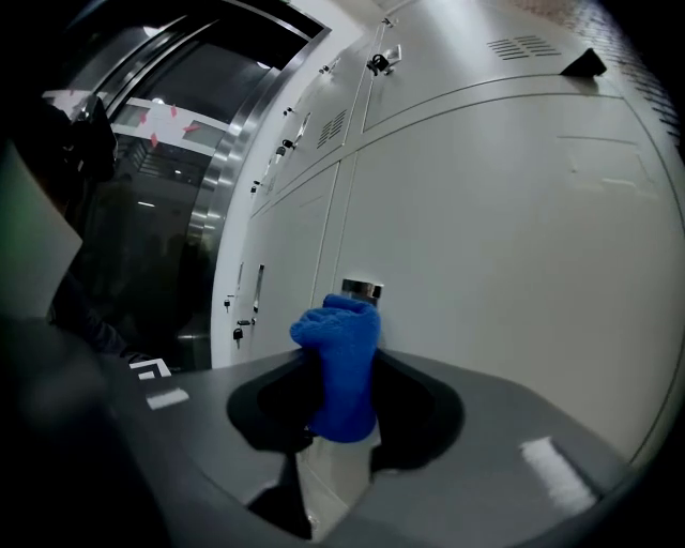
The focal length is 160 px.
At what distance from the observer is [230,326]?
58.9cm

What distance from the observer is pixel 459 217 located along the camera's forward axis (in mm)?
88

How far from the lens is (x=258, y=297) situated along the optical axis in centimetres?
33.8

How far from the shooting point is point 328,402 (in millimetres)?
85

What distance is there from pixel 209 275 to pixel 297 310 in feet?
2.02

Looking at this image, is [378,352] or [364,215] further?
[364,215]

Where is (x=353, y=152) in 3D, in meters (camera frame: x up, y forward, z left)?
(0.150, 0.176, -0.012)

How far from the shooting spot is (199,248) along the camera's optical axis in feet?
1.79

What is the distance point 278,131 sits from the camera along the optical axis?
629 millimetres

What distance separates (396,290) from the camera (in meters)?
0.11

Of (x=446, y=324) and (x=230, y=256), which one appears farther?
(x=230, y=256)

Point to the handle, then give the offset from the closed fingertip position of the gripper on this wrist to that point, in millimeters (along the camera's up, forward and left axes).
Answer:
(362, 288), offset (39, 26, -22)

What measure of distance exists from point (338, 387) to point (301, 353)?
0.105 feet

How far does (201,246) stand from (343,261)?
2.370 feet

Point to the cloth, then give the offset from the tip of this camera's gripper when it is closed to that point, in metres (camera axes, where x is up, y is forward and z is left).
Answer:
(340, 364), offset (-0.003, -0.016, -0.005)

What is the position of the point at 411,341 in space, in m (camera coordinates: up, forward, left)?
(-0.047, 0.099, -0.045)

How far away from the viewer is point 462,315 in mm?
80

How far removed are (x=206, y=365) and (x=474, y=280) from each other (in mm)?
946

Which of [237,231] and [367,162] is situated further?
[237,231]
